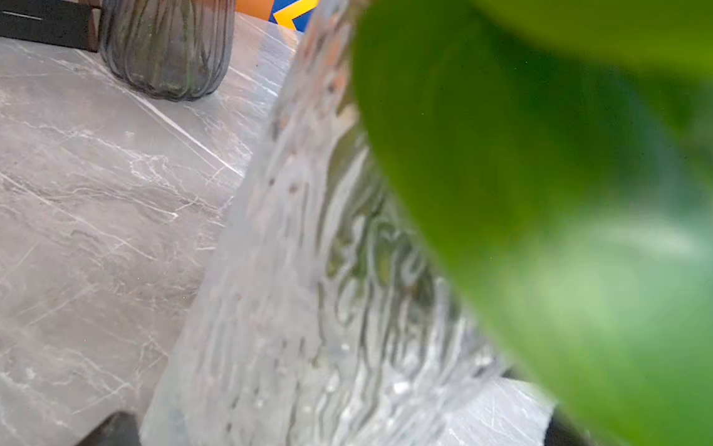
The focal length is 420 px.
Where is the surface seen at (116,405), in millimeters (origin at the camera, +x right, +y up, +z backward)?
(-105, -74, -187)

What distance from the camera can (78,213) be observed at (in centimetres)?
23.9

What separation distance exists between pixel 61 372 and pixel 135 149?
0.506 ft

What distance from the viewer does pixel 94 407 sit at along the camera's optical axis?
0.600 feet

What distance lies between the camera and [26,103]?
0.904ft

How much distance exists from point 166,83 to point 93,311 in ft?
0.630

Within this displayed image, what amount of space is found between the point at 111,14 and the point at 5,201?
0.524ft

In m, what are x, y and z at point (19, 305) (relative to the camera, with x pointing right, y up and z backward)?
(-0.157, -0.035, -0.195)

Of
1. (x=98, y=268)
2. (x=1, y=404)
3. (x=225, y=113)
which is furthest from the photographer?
(x=225, y=113)

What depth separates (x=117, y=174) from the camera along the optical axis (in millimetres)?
270

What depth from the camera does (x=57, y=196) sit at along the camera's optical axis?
0.787 ft

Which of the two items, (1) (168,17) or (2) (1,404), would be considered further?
(1) (168,17)

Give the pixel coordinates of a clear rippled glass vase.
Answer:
[310,312]

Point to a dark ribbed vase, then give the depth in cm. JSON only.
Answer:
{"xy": [168, 19], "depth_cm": 30.5}

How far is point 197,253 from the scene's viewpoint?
0.256 meters

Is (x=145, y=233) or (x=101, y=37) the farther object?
(x=101, y=37)

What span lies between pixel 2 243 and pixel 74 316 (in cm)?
5.5

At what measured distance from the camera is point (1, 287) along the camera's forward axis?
19.6 cm

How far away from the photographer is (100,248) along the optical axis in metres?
0.231
